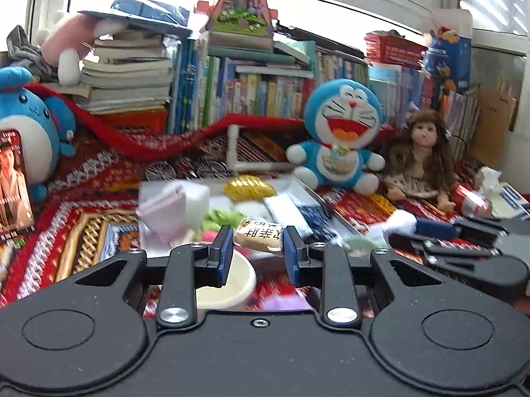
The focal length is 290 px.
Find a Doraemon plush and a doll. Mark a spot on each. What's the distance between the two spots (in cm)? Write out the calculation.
Doraemon plush: pixel (343, 118), depth ~ 56.4 cm
Doll: pixel (420, 170), depth ~ 62.9 cm
Gap in the image plane ~ 25.0 cm
Depth gap = 62.9 - 56.4 = 6.5 cm
Straight-line distance = sqrt(gap in the image plane**2 + depth gap**2) = sqrt(25.0**2 + 6.5**2) = 25.8 cm
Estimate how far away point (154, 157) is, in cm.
56.8
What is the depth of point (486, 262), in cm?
16.1
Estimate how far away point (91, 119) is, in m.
0.48
